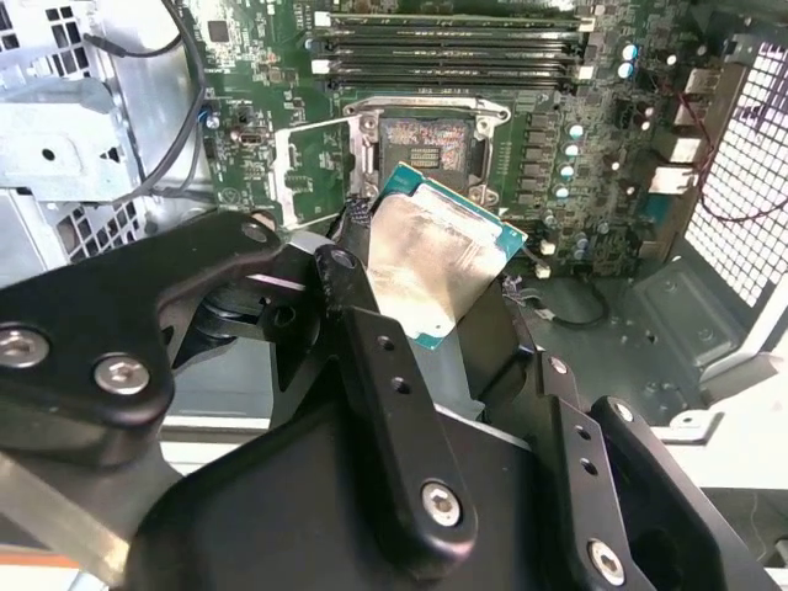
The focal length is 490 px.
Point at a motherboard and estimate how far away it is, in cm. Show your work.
Position in the image: (532, 105)
Opposite edges: (206, 137), (697, 137)
Size in pixels = 697 - 206 = 491 px
Real size ≈ 29.7 cm
Depth = focal length · real size / size in pixels = 490 · 29.7 / 491 = 29.6 cm
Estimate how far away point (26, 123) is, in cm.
22.8
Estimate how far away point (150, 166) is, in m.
0.339
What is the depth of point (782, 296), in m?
0.214
